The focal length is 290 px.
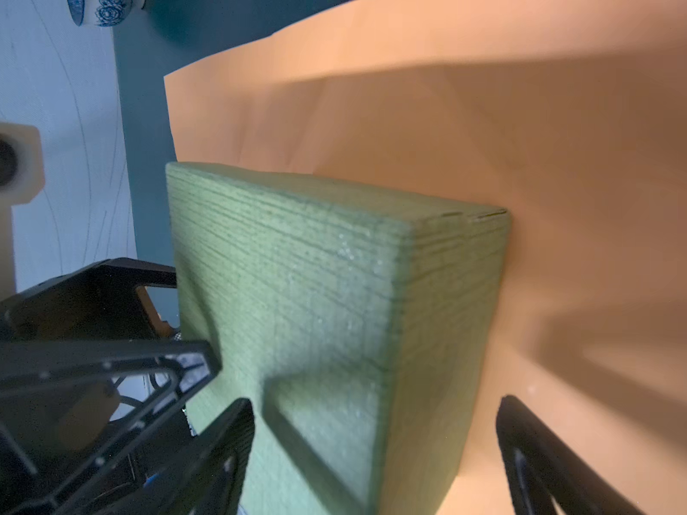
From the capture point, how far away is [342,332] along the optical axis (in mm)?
75

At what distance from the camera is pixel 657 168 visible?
0.242ft

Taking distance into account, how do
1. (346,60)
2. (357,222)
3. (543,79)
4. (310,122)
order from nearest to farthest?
1. (357,222)
2. (543,79)
3. (346,60)
4. (310,122)

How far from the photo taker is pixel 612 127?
79mm

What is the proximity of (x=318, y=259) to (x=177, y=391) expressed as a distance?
0.313 feet

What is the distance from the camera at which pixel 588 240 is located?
88 mm

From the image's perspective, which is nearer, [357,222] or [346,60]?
[357,222]

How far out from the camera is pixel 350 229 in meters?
0.068

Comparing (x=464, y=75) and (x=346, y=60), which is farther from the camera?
(x=346, y=60)

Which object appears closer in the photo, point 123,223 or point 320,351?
point 320,351

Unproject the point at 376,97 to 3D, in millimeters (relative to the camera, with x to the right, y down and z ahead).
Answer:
(16, -72, 135)

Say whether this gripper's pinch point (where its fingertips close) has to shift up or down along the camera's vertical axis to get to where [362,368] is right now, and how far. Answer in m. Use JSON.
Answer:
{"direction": "up", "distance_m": 0.022}

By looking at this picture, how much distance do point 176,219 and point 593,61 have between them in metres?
0.169

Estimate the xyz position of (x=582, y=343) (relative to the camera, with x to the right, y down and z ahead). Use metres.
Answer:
(0.084, 0.028, 0.094)

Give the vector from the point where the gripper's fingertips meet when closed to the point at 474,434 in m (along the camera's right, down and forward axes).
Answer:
(0.052, 0.028, 0.033)

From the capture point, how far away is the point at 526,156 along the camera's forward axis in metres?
0.096

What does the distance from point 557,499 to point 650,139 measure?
0.303 ft

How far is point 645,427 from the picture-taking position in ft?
0.281

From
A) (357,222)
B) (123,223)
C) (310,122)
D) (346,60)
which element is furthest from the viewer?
(123,223)

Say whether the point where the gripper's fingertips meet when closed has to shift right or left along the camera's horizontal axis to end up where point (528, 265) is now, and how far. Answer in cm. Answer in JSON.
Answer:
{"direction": "right", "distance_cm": 6.1}

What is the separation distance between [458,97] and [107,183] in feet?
2.101

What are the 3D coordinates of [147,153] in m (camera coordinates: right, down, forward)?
(-0.281, -0.142, 0.444)

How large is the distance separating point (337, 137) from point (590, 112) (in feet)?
0.365

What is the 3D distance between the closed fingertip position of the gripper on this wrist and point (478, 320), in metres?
0.049

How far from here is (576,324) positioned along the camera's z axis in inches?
3.71

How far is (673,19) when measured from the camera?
0.218ft

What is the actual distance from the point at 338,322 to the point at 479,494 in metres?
0.122
